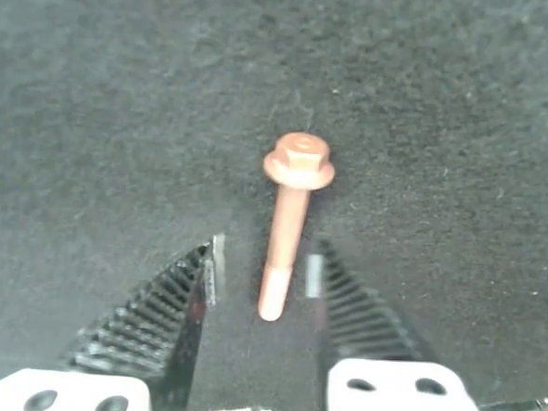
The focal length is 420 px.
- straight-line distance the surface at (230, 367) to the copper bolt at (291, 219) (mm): 80
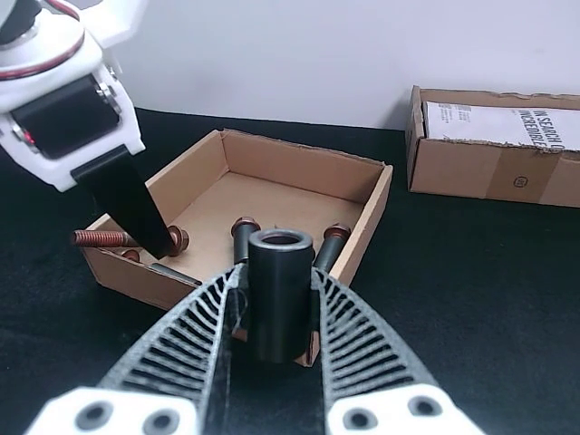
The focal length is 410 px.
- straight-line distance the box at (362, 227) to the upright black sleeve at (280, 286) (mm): 136
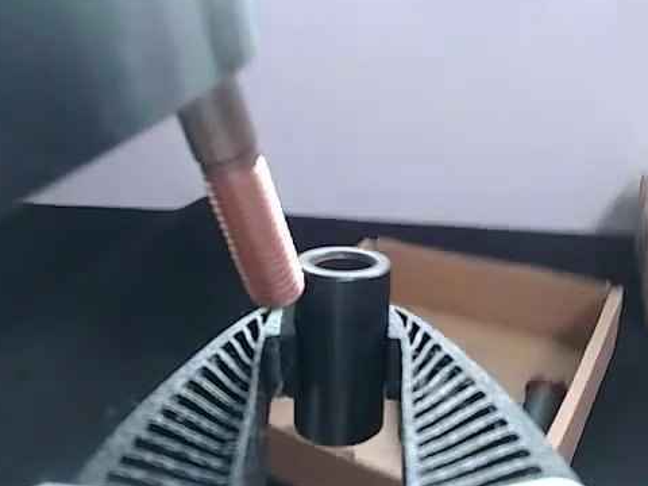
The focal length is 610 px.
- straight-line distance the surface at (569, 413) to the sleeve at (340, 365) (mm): 159
